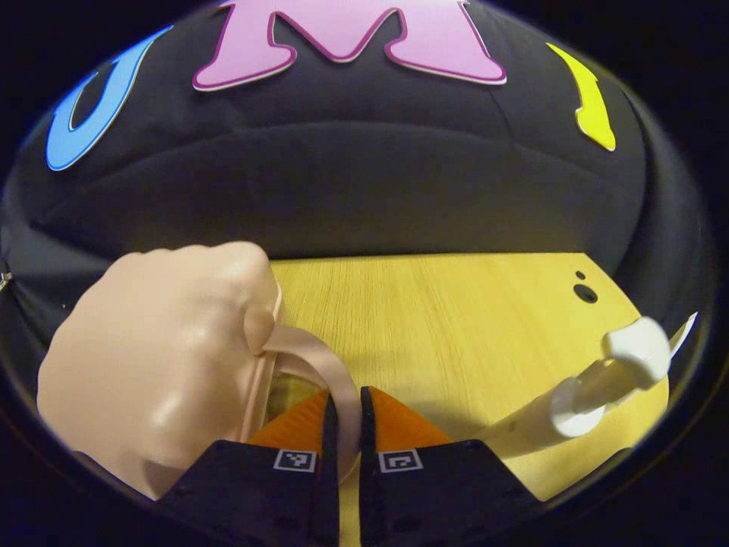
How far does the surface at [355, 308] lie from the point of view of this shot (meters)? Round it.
I'd say 0.31 meters.
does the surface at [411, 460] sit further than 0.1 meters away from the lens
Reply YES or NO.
NO
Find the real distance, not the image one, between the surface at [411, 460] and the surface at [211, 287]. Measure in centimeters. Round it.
Looks like 16 centimeters.
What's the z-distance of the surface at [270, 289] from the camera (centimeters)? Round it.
19 centimeters, roughly.
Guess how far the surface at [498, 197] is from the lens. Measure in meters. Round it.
The depth is 0.31 meters.
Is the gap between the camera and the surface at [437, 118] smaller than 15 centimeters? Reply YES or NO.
NO
